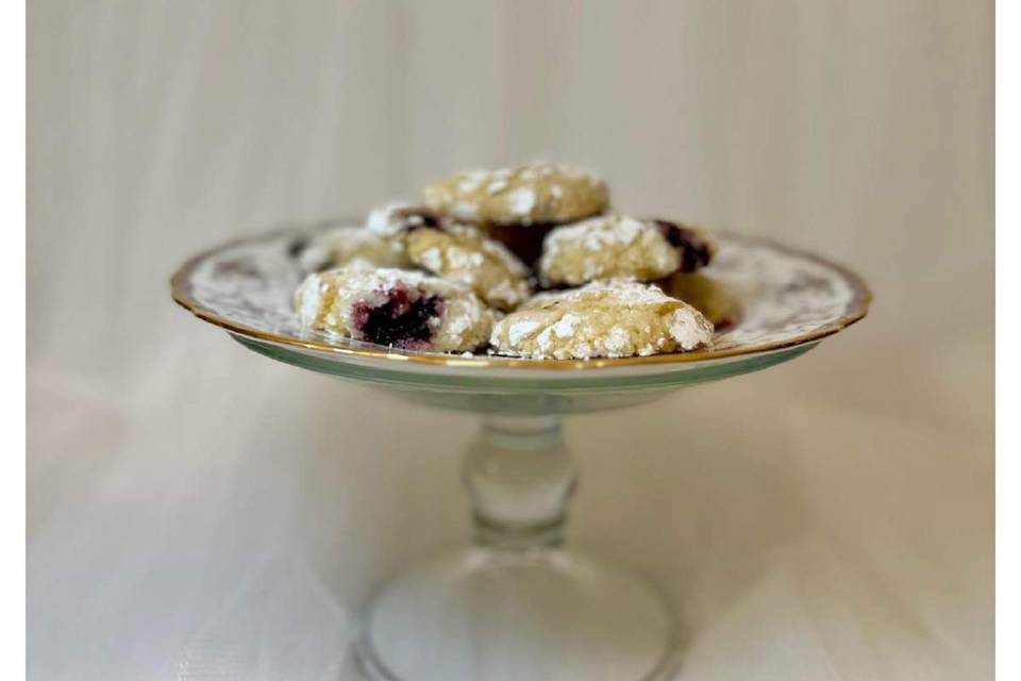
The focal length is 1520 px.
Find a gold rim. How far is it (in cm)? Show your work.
Position in the image: (521, 364)
Opposite edges: (176, 300), (862, 316)
Size in pixels = √((862 − 176)² + (316 − 300)²) = 686 px
Actual size ≈ 18.6 cm
Distance = focal length × actual size / size in pixels = 1520 × 18.6 / 686 = 41.2 cm
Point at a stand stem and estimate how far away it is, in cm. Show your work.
Position in the image: (519, 483)
Opposite edges: (518, 550), (520, 417)
Size in pixels = √((520 − 518)² + (550 − 417)²) = 133 px
Actual size ≈ 4.5 cm
Distance = focal length × actual size / size in pixels = 1520 × 4.5 / 133 = 51.4 cm
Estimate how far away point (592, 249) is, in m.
0.455
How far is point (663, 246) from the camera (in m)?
0.460
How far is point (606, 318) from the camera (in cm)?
40.8
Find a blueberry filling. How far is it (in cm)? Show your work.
Position in the image: (399, 319)
Opposite edges: (354, 325), (441, 313)
Size in pixels = √((441 − 354)² + (325 − 313)²) = 88 px
Actual size ≈ 2.5 cm
Distance = focal length × actual size / size in pixels = 1520 × 2.5 / 88 = 43.2 cm
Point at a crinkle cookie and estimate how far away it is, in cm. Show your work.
Position in the image: (600, 325)
Opposite edges: (494, 329), (710, 322)
Size in pixels = √((710 − 494)² + (329 − 322)²) = 216 px
Actual size ≈ 5.8 cm
Distance = focal length × actual size / size in pixels = 1520 × 5.8 / 216 = 40.8 cm
